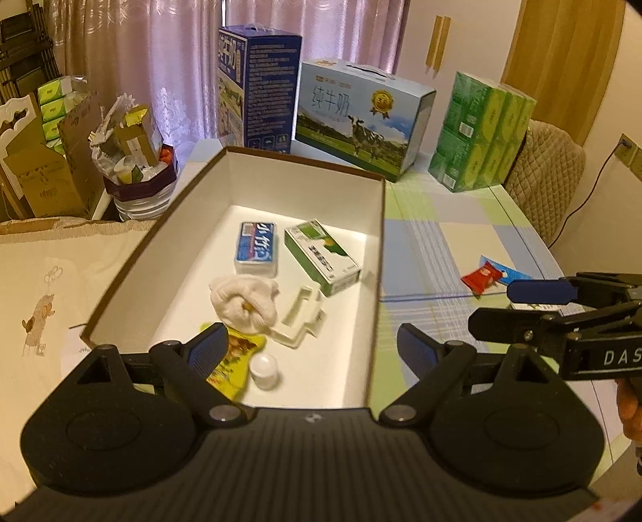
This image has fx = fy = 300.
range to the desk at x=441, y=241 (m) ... 0.508
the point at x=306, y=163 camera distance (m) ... 0.424
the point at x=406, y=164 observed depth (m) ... 0.609
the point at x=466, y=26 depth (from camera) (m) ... 0.655
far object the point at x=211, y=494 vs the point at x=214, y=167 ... point at x=214, y=167
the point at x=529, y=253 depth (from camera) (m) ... 0.518
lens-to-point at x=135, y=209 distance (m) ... 0.953
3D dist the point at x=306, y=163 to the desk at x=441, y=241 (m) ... 0.278
